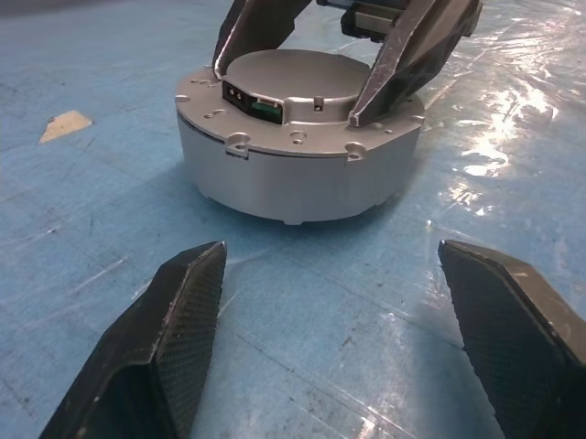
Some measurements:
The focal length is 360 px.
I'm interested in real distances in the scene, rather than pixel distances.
straight-line distance the spot at pixel (51, 237) to the spot at pixel (13, 312): 3.1 centimetres.
measured depth of the spot at pixel (69, 290): 11.4 centimetres.
measured depth of the spot at pixel (51, 237): 13.1 centimetres.
Euclidean the spot at pixel (69, 290)–the spot at pixel (27, 379): 2.8 centimetres.
estimated depth of the spot at pixel (222, 261): 10.7 centimetres.
